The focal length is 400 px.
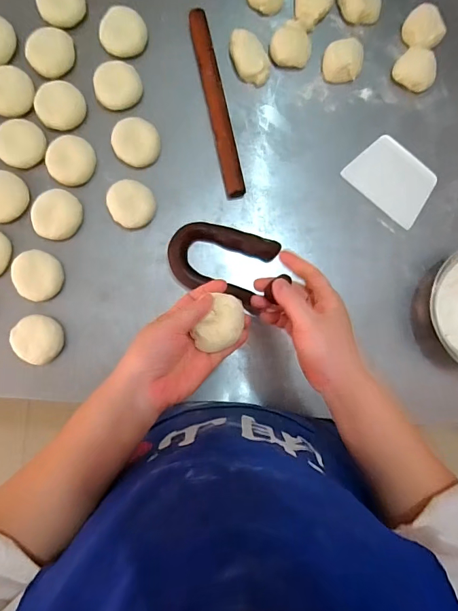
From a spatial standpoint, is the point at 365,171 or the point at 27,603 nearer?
the point at 27,603

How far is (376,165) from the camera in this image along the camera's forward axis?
0.607 metres

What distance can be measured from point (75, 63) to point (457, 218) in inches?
24.19

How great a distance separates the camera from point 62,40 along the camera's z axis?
1.885 feet

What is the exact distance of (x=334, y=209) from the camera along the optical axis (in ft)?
1.996

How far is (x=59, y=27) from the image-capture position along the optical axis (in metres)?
0.585

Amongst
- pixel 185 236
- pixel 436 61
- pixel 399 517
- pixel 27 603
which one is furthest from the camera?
pixel 436 61

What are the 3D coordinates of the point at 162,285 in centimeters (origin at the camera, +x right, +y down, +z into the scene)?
(-9.7, -2.9, 57.8)

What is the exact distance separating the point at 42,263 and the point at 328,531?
0.494 m

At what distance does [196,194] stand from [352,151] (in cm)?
24.9

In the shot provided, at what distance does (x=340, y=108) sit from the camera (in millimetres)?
616

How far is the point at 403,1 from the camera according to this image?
0.645m

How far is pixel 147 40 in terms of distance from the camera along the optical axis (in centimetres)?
59.3

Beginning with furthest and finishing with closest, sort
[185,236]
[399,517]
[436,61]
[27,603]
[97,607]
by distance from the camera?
[436,61] → [185,236] → [399,517] → [27,603] → [97,607]

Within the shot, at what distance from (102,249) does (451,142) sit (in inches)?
21.87

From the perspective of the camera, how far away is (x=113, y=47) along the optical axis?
1.899 ft

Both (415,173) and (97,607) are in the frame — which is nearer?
(97,607)

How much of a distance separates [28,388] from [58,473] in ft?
0.906

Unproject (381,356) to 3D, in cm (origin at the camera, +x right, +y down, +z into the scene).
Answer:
(22.4, 7.5, 58.6)

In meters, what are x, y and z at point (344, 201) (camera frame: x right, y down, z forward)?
(0.176, -0.158, 0.610)

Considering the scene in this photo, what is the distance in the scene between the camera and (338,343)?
377 millimetres

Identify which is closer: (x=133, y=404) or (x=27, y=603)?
(x=27, y=603)

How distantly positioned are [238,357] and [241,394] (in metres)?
0.053
